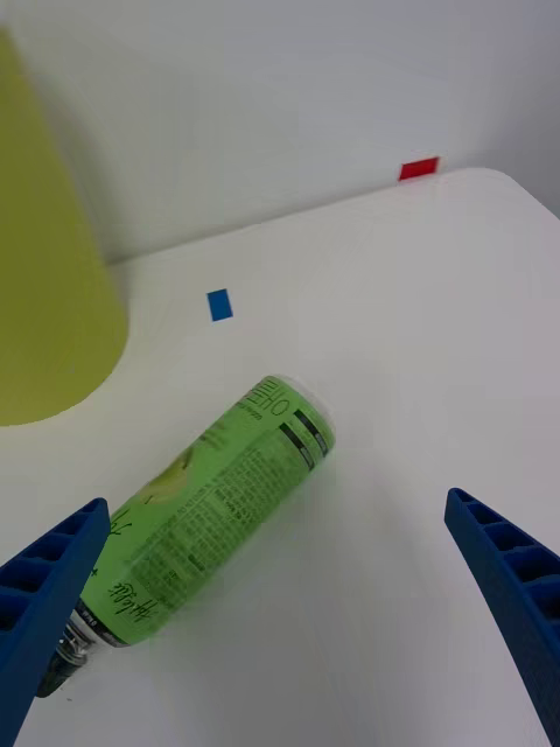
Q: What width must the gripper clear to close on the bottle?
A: 6.0 centimetres
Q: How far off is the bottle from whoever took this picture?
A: 24.4 centimetres
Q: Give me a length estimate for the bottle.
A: 18.5 centimetres
